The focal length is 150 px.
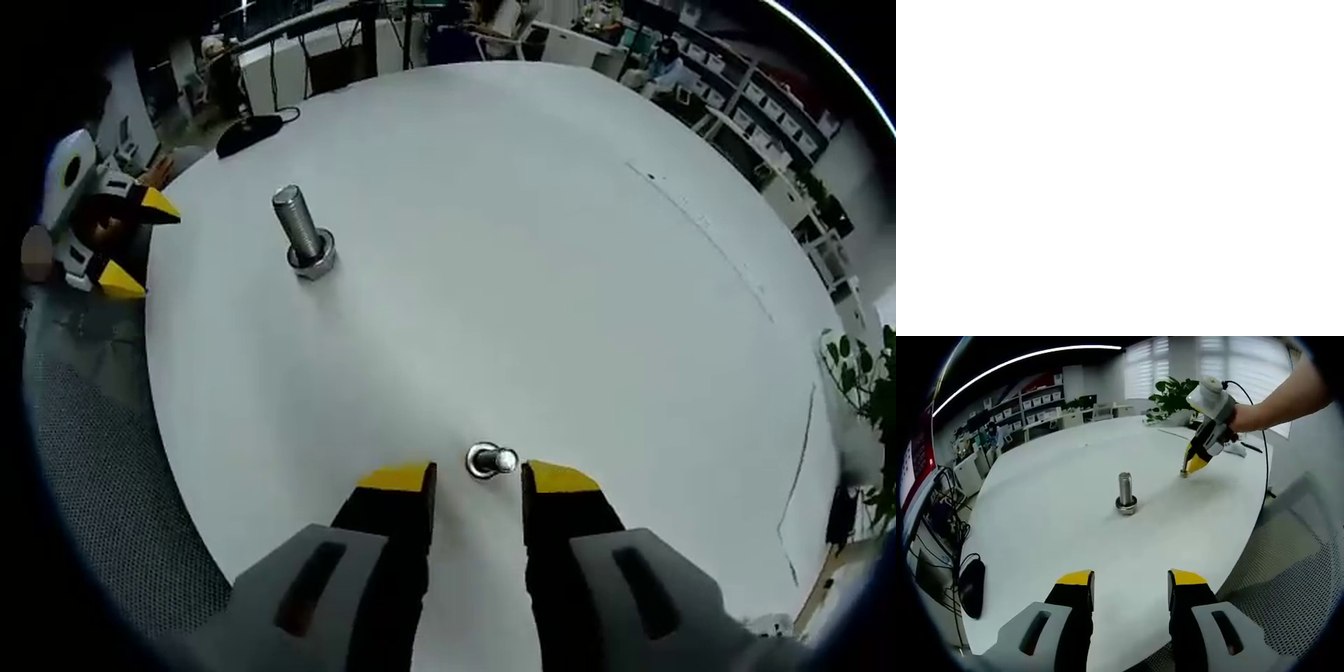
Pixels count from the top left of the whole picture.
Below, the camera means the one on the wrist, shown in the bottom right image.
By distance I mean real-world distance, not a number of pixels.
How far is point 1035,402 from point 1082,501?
5456mm

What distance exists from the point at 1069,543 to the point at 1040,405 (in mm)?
5490

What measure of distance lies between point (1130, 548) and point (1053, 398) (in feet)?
18.227

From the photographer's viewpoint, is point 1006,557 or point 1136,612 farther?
point 1006,557

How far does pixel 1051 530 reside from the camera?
0.733 ft

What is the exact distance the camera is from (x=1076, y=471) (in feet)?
1.221

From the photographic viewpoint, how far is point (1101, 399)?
4.119 metres

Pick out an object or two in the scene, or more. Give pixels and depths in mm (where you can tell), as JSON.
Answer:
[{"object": "leafy plant", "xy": [1170, 397], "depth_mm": 733}, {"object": "counter", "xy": [1058, 519], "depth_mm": 244}, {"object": "curved strip light", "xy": [1020, 358]}, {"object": "black mouse", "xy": [972, 586]}, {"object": "threaded stud", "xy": [1126, 491], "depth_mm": 223}]

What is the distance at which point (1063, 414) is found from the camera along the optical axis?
262.4 centimetres

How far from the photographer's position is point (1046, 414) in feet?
7.885

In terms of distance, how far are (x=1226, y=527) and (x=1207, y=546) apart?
0.060 metres

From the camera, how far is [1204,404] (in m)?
0.183

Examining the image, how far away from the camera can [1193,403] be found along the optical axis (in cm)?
19.6

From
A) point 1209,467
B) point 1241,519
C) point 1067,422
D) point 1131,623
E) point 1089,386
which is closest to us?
point 1131,623

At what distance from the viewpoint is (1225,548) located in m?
0.185

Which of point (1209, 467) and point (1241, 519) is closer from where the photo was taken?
point (1241, 519)

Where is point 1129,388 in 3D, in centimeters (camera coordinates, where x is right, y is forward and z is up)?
(-0.9, 309.4, 321.6)

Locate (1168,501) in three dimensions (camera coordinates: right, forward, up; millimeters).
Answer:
(73, 271, 10)
